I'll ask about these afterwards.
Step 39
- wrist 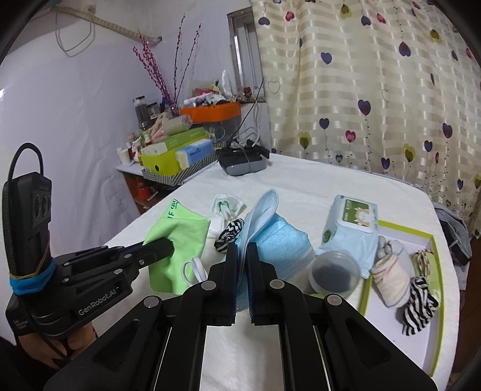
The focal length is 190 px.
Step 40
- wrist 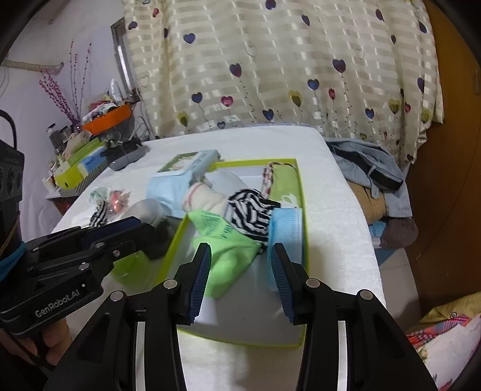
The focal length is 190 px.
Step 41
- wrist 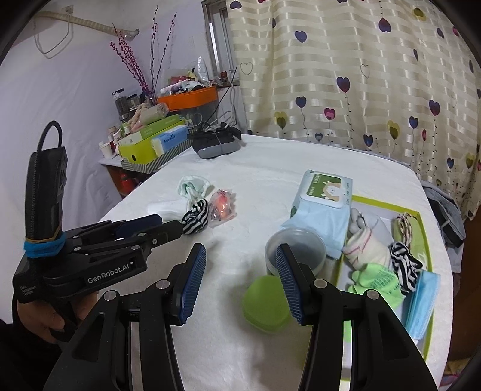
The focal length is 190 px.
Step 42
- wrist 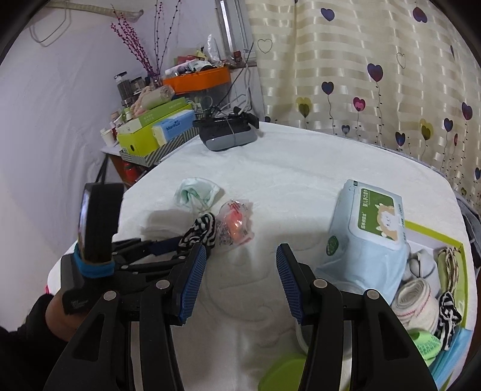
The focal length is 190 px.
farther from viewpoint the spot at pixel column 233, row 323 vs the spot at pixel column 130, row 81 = the spot at pixel column 130, row 81
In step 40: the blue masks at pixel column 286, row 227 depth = 7.0 inches
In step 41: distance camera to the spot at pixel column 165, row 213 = 13.6 inches
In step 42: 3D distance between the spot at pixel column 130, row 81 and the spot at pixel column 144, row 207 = 39.4 inches
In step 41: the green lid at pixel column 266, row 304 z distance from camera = 5.9 inches
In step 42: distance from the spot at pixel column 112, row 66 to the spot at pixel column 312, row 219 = 48.6 inches
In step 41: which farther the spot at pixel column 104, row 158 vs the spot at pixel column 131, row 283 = the spot at pixel column 104, row 158
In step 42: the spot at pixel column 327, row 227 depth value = 9.5 inches
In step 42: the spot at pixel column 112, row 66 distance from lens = 25.9 inches
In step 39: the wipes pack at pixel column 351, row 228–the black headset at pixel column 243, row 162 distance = 15.1 inches
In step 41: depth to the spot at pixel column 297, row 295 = 2.9 inches
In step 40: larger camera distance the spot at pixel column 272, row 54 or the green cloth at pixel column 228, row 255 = the spot at pixel column 272, row 54
